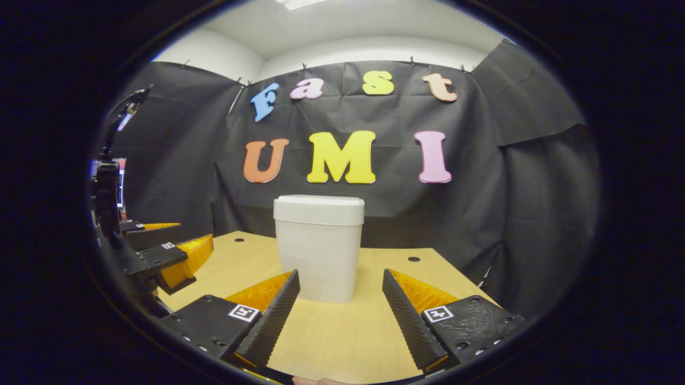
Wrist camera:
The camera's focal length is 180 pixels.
**Question:** How far apart are point (320, 125) and point (298, 133) in real space, point to point in centimetres? Answer in a sentence.
**Answer:** Measured point to point, point (320, 125) and point (298, 133) are 14 cm apart.

**Question:** How far apart are point (402, 226) and point (266, 271) in real space, point to point in centimetres? Answer in a sentence.
**Answer:** Measured point to point, point (402, 226) and point (266, 271) are 64 cm apart.

**Question:** How far apart are point (380, 285) and point (309, 110) in real space, point to point in centimetres? Answer in a sentence.
**Answer:** Measured point to point, point (380, 285) and point (309, 110) are 106 cm apart.

**Question:** I want to know how far point (483, 160) is from the camera. (in centimetres) Answer in a sentence.
**Answer:** In this image, the depth of point (483, 160) is roughly 65 cm.

**Question:** I need the depth offset of point (298, 133) relative to point (380, 285), please. (in centimetres) Answer in a sentence.
**Answer:** In this image, point (298, 133) is behind point (380, 285) by roughly 44 cm.

**Question:** Point (309, 110) or point (266, 271): which one is nearer the camera? Answer in a sentence.
**Answer:** Out of point (309, 110) and point (266, 271), closest to the camera is point (266, 271).

**Question:** How far away does point (320, 125) sit from the point where this was shot in centimetres? Answer in a sentence.
**Answer:** Point (320, 125) appears at a camera distance of 87 cm.

